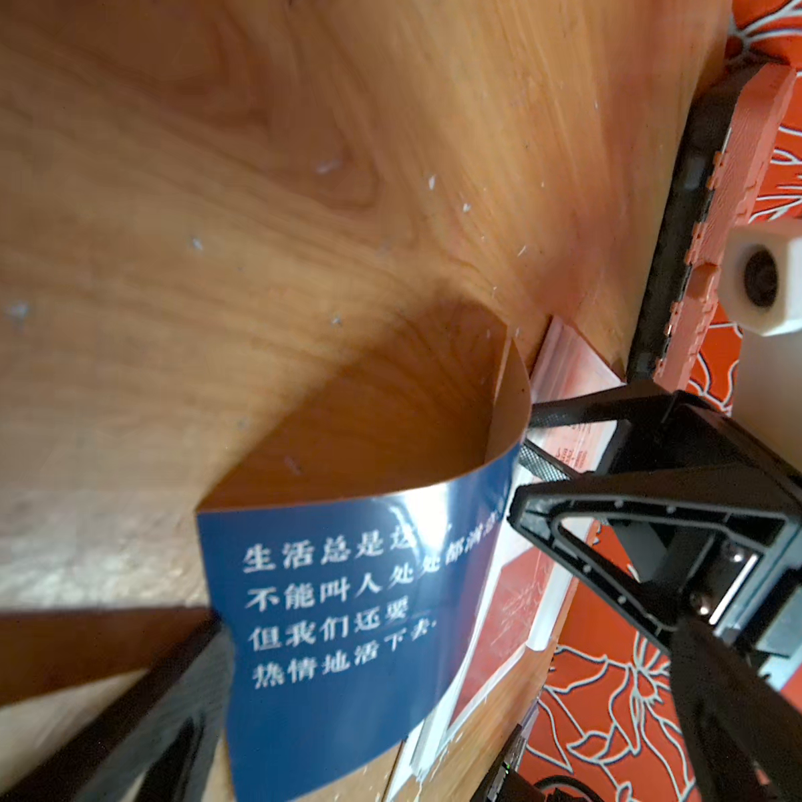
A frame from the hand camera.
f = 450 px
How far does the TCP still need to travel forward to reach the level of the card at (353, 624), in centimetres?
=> 0.7 cm.
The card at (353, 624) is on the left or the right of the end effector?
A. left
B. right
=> A.
